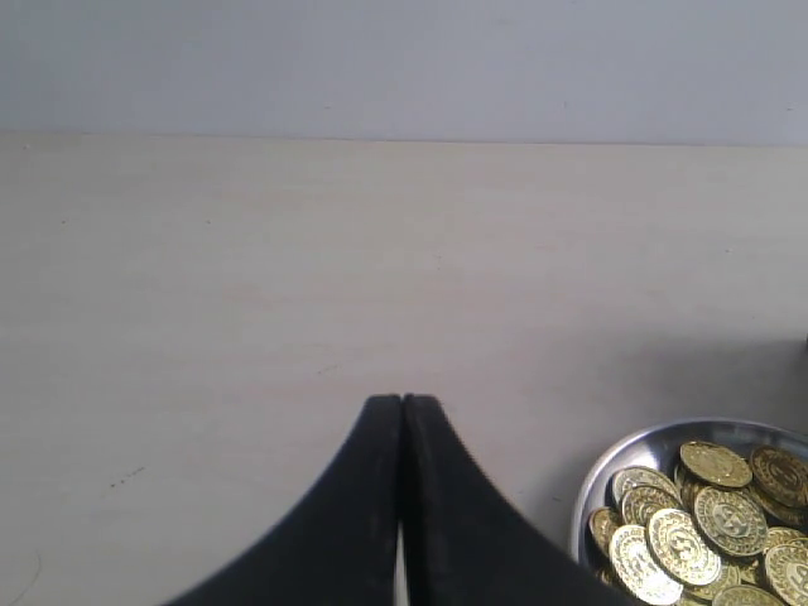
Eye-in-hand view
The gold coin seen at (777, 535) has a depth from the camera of 12 inches.
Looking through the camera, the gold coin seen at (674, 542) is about 11 inches away.
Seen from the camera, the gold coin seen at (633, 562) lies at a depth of 11 inches.
